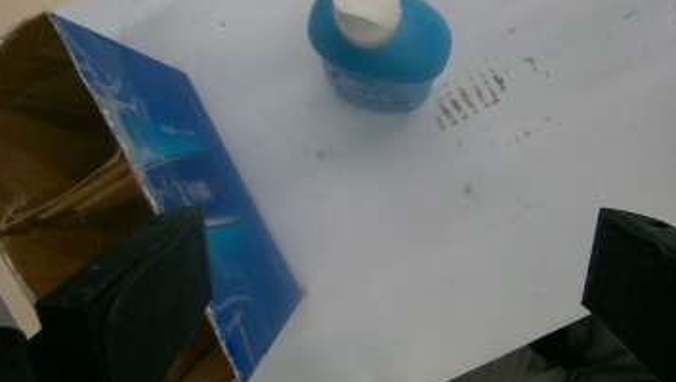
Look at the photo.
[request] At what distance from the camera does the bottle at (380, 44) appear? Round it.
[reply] That's 22 centimetres.
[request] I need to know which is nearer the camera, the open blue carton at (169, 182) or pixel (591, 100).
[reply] Closer: the open blue carton at (169, 182)
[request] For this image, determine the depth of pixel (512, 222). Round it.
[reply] Depth: 39 centimetres.
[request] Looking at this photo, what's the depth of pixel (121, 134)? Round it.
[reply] 25 centimetres from the camera.
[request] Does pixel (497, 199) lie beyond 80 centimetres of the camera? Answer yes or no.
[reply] No.
